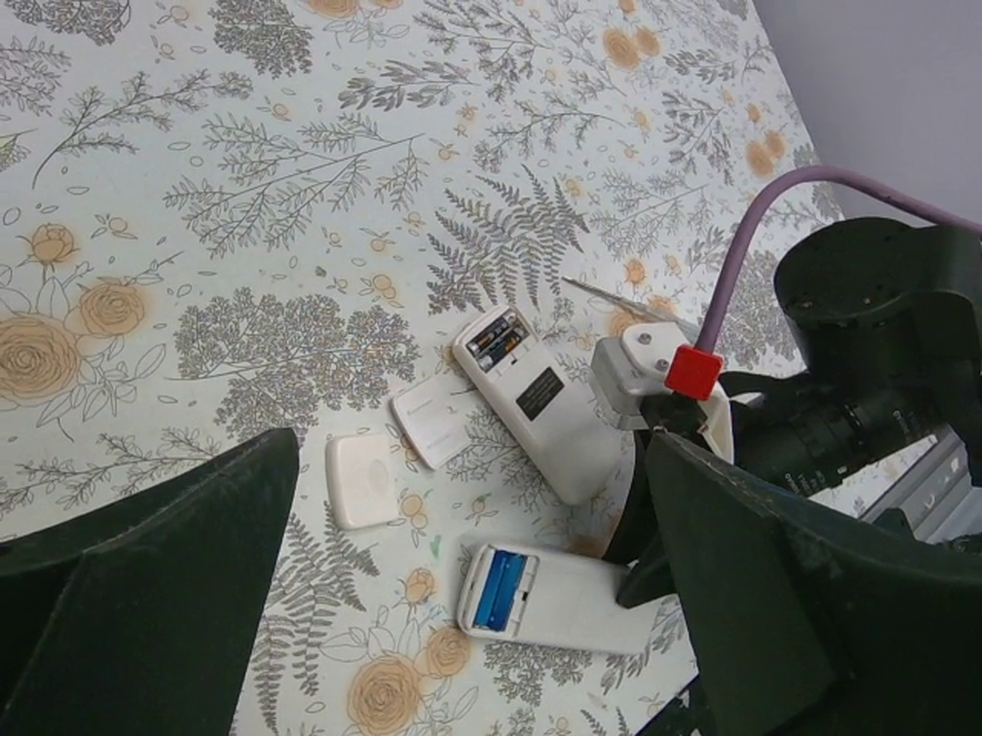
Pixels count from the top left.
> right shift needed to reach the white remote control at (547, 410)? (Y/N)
Y
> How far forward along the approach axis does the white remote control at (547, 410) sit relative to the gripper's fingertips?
About 14.2 cm along the axis.
